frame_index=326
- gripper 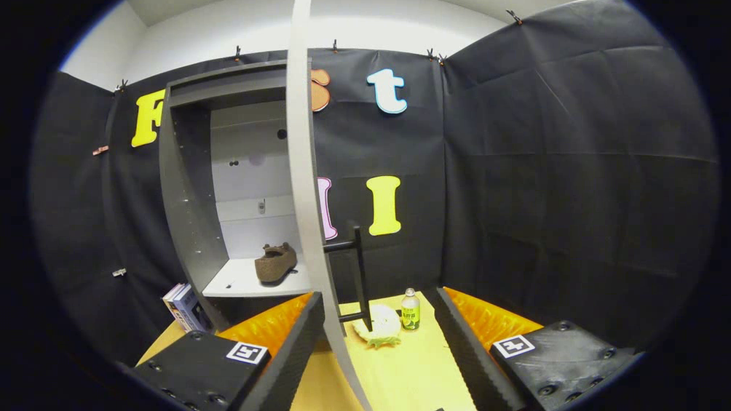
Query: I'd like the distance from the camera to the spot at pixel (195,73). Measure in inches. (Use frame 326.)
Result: The depth is 28.1 in.
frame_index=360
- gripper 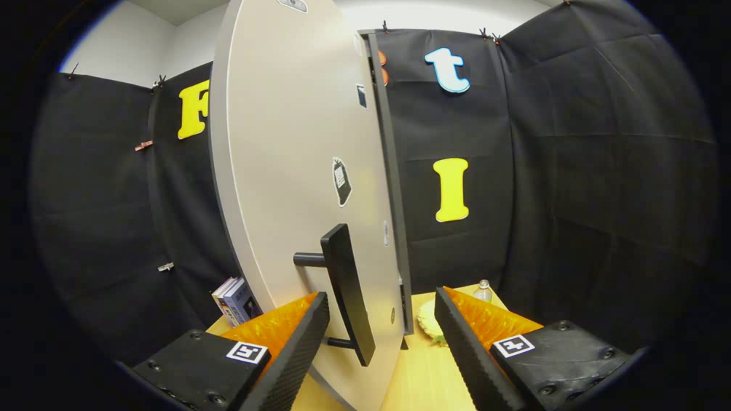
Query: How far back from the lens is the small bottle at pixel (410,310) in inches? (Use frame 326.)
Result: Estimated at 27.5 in.
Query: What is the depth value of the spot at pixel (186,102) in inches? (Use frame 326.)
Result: 16.1 in.
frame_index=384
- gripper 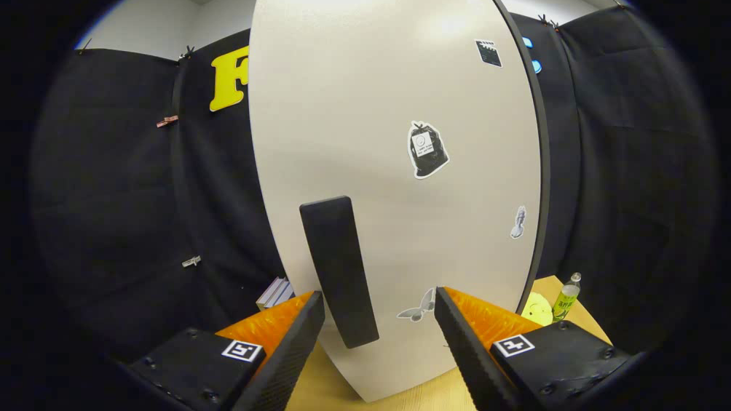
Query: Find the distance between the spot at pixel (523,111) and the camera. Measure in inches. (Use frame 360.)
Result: That's 32.7 in.
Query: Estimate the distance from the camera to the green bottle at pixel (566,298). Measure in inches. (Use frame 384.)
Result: Maybe 17.3 in.
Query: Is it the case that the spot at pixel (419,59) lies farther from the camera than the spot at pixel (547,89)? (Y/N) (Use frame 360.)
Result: Y.
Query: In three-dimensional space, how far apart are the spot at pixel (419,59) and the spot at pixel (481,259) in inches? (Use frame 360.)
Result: Close to 46.6 in.
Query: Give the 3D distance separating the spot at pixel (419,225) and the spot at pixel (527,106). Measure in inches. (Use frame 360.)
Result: I get 32.2 in.
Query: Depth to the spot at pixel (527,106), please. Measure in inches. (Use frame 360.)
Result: Estimated at 31.4 in.
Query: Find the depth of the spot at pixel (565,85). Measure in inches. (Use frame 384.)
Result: Roughly 25.4 in from the viewpoint.
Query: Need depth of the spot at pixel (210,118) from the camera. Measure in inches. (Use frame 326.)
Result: Close to 25.3 in.
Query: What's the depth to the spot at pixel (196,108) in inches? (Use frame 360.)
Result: 30.9 in or so.
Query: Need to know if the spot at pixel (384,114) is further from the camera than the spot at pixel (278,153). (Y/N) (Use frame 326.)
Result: Y.
